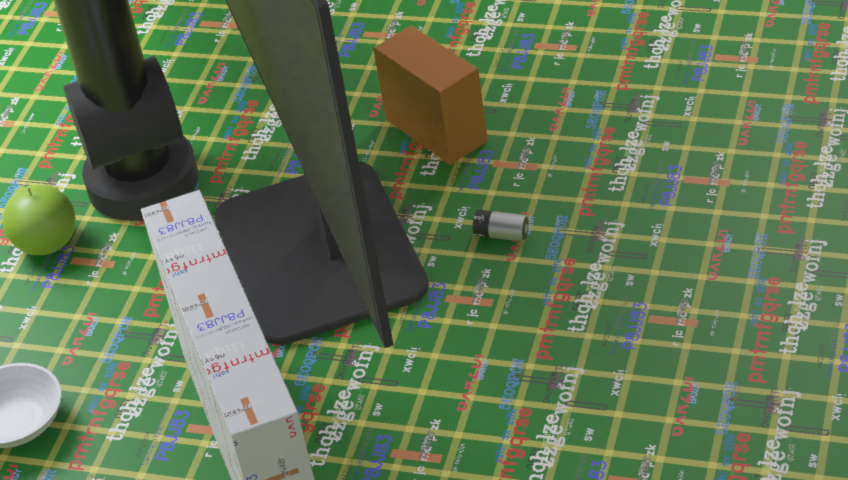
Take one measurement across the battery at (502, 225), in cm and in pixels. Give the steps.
Real size ≈ 5.3 cm
Endpoints: (473, 222), (527, 228)
Size in the image = √((527 - 473)² + (228 - 222)²) = 54 px
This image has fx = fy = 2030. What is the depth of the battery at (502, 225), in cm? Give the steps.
Distance = focal length × real size / size in the image = 2030 × 5.3 / 54 = 199.2 cm
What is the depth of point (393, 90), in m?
2.083
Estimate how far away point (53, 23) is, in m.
2.336
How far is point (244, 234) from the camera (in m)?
2.015
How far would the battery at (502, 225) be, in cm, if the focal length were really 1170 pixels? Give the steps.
Distance = focal length × real size / size in the image = 1170 × 5.3 / 54 = 114.8 cm
